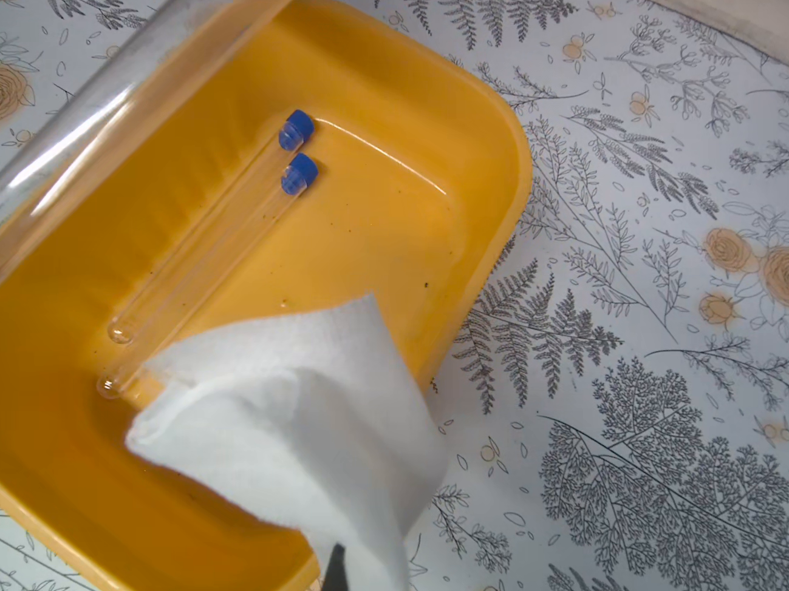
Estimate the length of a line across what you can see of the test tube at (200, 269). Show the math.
True span ~ 16.0 cm
Edge pixels: (98, 385), (304, 154)
Apparent span = sqrt((304 - 98)**2 + (385 - 154)**2) = 310 px
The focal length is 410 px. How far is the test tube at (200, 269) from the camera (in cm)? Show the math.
Distance = focal length * true span / apparent span = 410 * 16.0 / 310 = 21.2 cm
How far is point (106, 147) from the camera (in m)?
0.09
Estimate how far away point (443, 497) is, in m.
0.21
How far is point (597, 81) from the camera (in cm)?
27.9
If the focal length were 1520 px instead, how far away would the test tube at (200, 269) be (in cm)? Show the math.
Distance = focal length * true span / apparent span = 1520 * 16.0 / 310 = 78.5 cm
